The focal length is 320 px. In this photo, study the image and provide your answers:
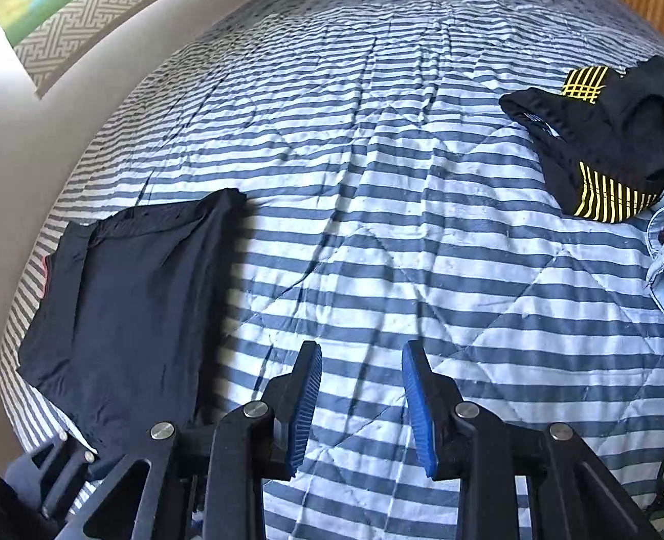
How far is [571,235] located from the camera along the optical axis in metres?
0.167

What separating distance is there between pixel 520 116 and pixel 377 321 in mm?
205

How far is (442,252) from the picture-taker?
191 mm

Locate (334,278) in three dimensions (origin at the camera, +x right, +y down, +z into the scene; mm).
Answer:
(2, 6, 206)

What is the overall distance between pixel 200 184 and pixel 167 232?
73 mm

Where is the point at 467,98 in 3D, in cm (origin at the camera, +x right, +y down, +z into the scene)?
(12.7, -16.5, 24.9)

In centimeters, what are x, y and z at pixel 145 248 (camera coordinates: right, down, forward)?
(-17.4, -1.9, 25.6)

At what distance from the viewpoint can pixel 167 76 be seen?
0.570 m

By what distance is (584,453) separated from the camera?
0.156 ft

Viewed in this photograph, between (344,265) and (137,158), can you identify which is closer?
(344,265)

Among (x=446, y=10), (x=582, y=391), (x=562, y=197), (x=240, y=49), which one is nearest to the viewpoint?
(x=582, y=391)

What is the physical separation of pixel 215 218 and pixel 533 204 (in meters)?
0.245

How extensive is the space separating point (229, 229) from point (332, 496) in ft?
0.680

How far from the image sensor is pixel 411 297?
0.606ft

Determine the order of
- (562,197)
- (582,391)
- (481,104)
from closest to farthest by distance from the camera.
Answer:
(582,391) → (562,197) → (481,104)

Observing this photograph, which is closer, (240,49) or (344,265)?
(344,265)

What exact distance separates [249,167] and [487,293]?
0.236 metres

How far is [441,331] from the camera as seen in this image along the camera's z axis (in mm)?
170

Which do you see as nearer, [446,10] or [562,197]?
[562,197]

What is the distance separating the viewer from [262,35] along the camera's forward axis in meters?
0.500

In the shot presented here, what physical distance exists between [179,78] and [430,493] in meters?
0.757

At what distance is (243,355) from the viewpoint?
20.2 cm

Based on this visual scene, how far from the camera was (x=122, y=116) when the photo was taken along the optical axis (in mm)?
544
